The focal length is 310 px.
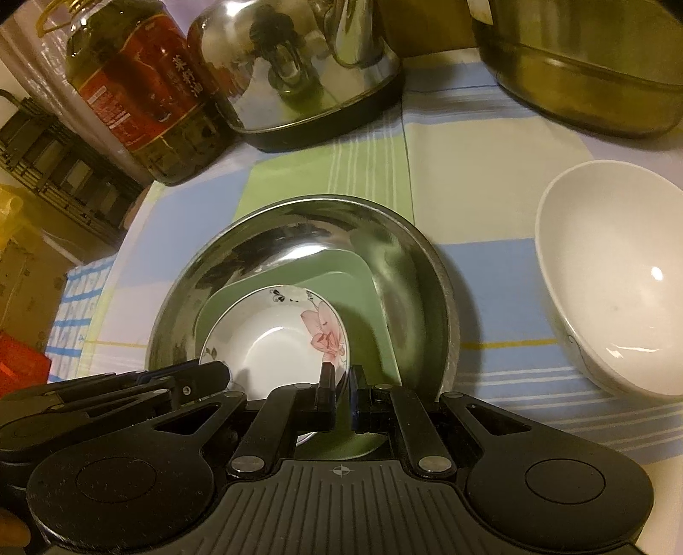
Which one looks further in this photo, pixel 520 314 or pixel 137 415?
pixel 520 314

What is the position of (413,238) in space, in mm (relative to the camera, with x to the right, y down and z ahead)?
(43, -33, 179)

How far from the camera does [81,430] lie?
7.2cm

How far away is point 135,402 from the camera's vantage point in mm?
98

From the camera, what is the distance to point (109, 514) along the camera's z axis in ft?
0.111

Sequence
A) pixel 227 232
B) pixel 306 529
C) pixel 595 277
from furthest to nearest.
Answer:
pixel 227 232 > pixel 595 277 > pixel 306 529

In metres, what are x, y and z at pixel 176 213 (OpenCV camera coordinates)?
(-0.204, -0.103, 0.354)

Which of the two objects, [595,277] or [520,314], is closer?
[595,277]

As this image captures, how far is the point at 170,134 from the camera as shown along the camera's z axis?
1.062 feet

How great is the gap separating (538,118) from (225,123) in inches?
14.98

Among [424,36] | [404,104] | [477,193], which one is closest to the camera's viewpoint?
[477,193]

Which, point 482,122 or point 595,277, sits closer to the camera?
point 595,277

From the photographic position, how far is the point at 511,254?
0.593 ft

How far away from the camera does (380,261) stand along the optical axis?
0.626ft

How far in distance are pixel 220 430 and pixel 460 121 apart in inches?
12.23

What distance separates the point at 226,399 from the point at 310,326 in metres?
0.094

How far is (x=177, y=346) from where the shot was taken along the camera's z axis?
8.50 inches

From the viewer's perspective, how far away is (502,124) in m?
0.237

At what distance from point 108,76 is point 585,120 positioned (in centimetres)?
49.1

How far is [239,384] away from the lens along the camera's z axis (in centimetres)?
18.2

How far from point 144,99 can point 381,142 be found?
11.20 inches

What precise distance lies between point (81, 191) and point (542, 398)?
2.297 m

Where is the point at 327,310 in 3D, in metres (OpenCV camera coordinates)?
(-0.006, 0.008, 0.175)
